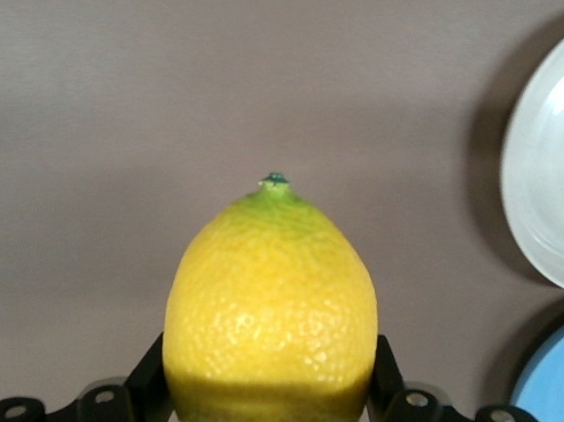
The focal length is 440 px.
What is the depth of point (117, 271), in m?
0.287
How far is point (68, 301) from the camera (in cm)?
28.8
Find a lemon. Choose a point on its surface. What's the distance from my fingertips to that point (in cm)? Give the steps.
Where the fingertips would meet: pixel (273, 366), depth ~ 16.4 cm
Lemon: pixel (270, 331), depth ~ 10.6 cm
Ahead = object depth - fingertip depth = 10.6 - 16.4 = -5.8 cm
Right of the fingertips ~ 0.3 cm
Down from the fingertips ~ -3.1 cm
Straight-line distance = sqrt(ahead**2 + right**2 + down**2) = sqrt((-5.8)**2 + 0.3**2 + (-3.1)**2) = 6.6 cm
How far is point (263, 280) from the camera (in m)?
0.110
